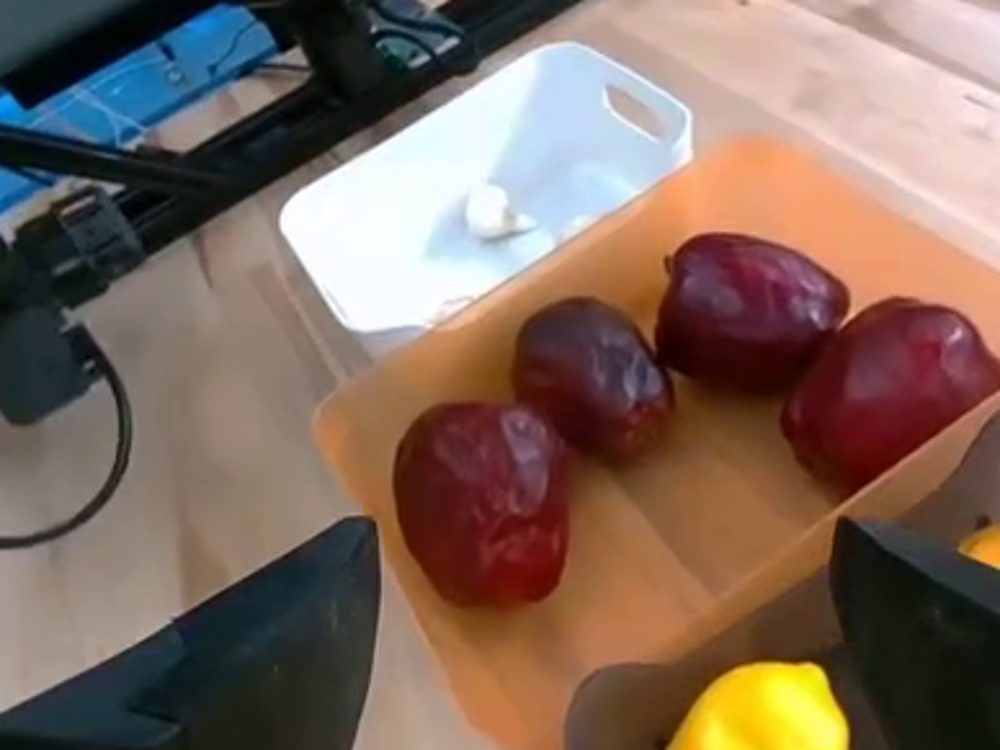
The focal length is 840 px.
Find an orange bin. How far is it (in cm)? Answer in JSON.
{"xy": [702, 521], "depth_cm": 36.0}
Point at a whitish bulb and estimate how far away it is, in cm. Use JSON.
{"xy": [496, 222], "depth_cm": 48.8}
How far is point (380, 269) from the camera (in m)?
0.500
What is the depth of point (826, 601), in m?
0.289
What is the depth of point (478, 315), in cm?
38.5
